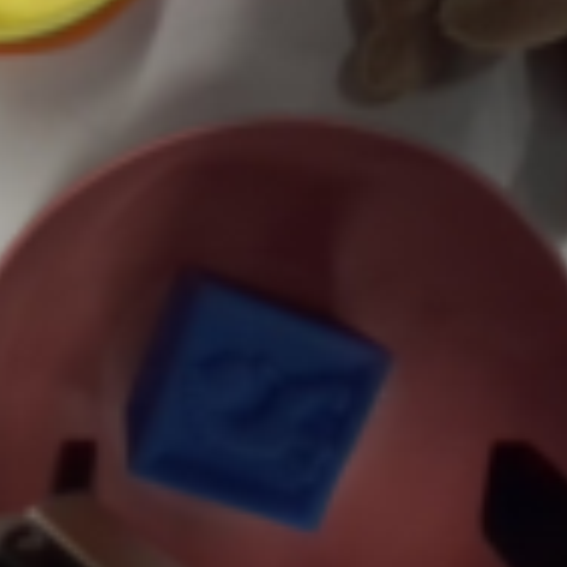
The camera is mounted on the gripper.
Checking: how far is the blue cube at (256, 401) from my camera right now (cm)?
21.1 centimeters.
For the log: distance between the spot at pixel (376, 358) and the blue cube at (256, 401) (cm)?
3.7 centimeters.
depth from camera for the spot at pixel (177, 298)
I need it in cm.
22.0 centimeters.
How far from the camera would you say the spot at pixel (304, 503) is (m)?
0.220 meters.
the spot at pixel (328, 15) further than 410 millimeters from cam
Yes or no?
No.
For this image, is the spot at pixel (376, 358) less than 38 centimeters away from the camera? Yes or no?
Yes.
